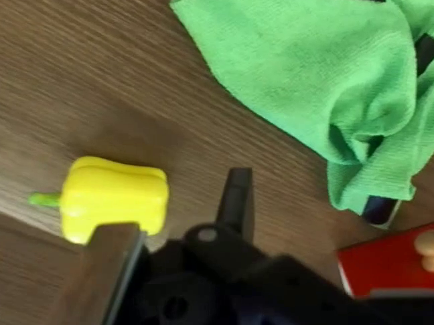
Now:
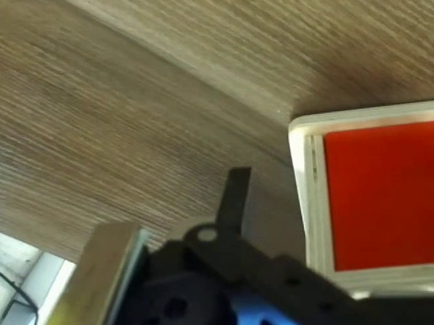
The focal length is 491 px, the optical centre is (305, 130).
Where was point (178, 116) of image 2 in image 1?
out of view
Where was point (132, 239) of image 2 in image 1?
on the gripper
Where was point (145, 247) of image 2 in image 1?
on the gripper
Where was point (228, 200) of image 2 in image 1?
on the gripper
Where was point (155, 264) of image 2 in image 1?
on the gripper
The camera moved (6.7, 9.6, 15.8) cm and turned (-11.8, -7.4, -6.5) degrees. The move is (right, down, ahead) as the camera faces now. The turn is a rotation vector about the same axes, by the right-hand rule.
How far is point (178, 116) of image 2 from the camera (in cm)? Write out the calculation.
Match in image 1: out of view, so can't triangulate
Depth by eye ~ 25.7 cm
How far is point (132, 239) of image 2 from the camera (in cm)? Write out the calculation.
Match in image 1: it moves with the camera, so can't triangulate
Depth by eye ~ 10.9 cm
